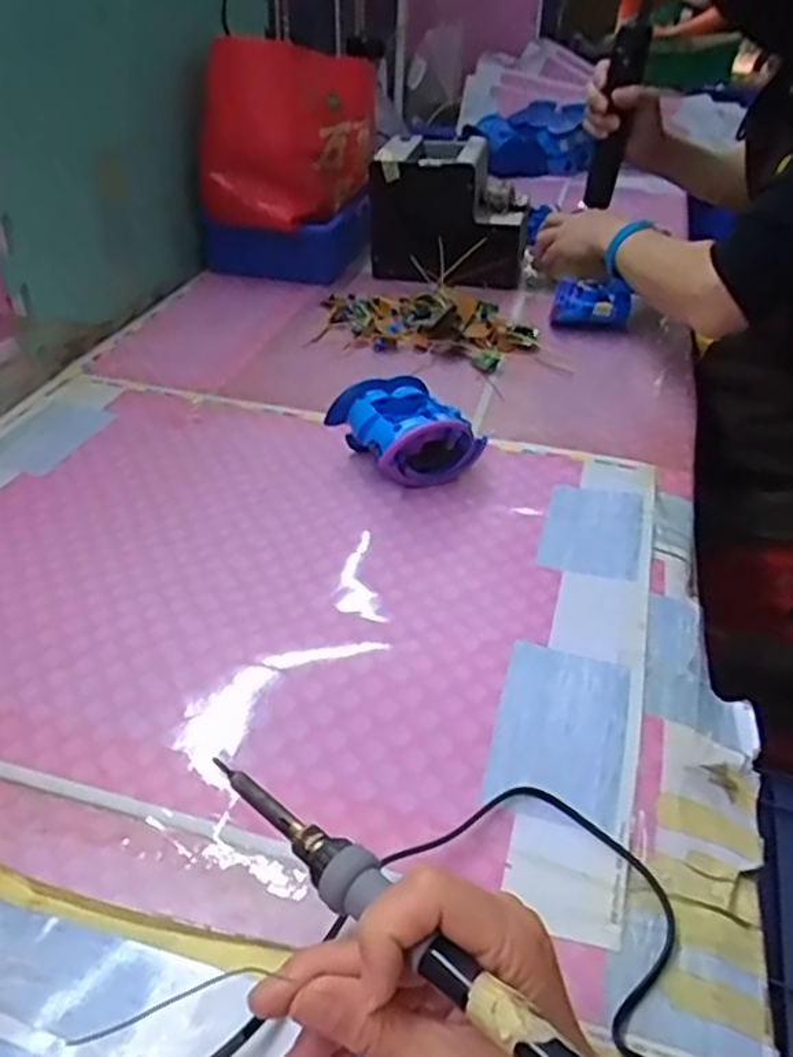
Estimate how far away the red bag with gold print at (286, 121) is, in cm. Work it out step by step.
Edges: (283, 40), (283, 232)
Actual size ≈ 22.1 cm
Size in pixels = 232 − 40 = 192 px
Focal length ≈ 800 px
Depth = focal length × actual size ÷ size in pixels = 800 × 22.1 ÷ 192 = 92.1 cm
